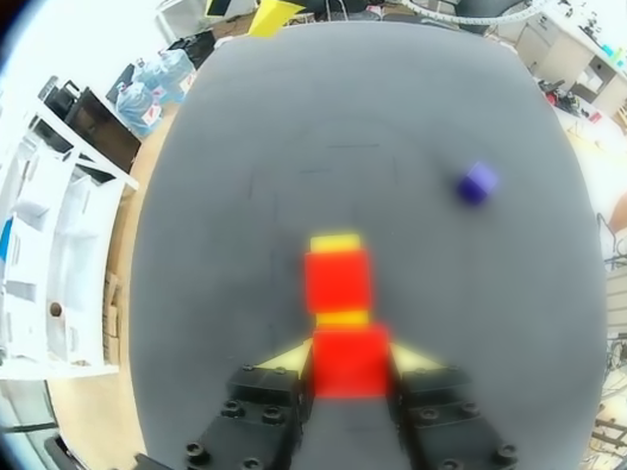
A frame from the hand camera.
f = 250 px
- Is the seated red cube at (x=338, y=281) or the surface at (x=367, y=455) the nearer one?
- the seated red cube at (x=338, y=281)
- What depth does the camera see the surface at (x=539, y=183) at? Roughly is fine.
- approximately 23 cm
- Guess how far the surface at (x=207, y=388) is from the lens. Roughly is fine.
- approximately 22 cm
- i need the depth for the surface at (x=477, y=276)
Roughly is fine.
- approximately 21 cm
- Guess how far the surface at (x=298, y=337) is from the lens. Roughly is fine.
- approximately 22 cm
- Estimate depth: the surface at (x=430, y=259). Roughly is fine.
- approximately 22 cm
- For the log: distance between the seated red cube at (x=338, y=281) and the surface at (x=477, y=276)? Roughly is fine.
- approximately 18 cm
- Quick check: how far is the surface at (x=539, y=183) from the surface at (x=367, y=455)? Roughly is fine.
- approximately 39 cm
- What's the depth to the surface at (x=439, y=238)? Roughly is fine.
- approximately 23 cm
